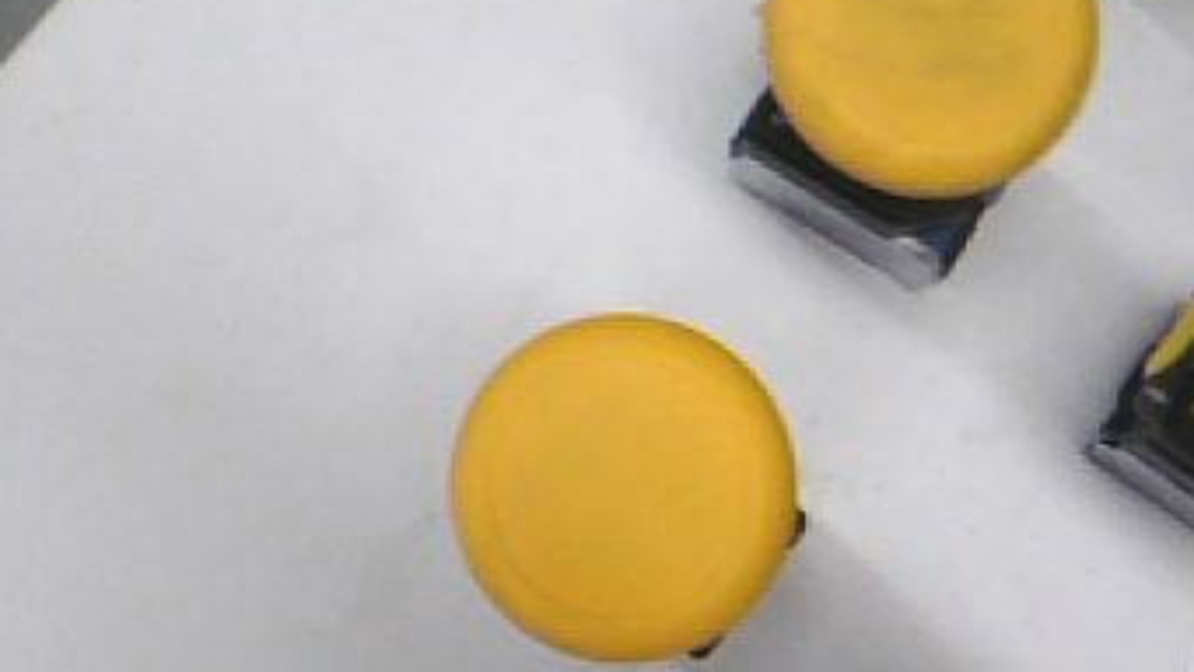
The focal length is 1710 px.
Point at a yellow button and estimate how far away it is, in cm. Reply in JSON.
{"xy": [933, 15], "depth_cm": 19.1}
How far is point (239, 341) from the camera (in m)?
0.259
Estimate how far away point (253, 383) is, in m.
0.258
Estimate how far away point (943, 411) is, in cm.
26.2
